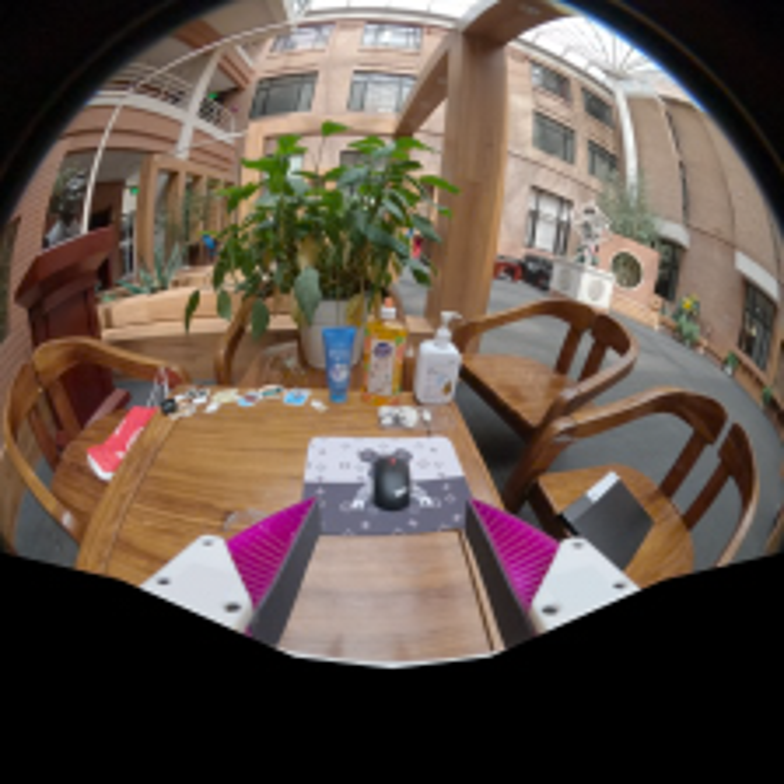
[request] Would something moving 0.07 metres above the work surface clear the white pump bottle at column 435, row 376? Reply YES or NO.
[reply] NO
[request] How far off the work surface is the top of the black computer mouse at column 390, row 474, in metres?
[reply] ~0.029 metres
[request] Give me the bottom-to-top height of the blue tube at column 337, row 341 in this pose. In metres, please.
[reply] ~0.151 metres
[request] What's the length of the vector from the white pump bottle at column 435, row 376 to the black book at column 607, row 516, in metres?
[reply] ~0.564 metres
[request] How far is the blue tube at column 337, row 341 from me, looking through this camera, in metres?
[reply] ~0.588 metres
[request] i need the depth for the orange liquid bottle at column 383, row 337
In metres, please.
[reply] ~0.575 metres
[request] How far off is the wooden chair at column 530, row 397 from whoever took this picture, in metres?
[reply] ~1.079 metres
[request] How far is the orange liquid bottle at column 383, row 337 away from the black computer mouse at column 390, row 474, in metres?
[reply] ~0.261 metres
